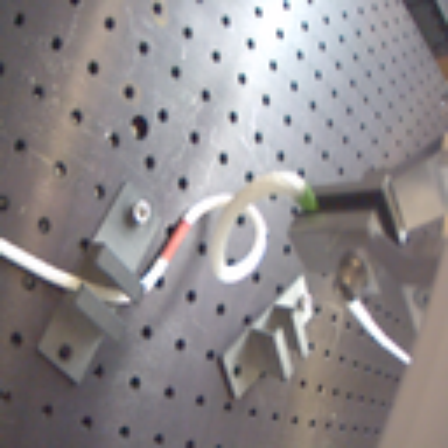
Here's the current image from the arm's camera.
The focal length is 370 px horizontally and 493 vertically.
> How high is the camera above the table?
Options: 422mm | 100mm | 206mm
206mm
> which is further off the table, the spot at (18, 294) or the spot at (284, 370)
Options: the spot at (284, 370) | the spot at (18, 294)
the spot at (284, 370)
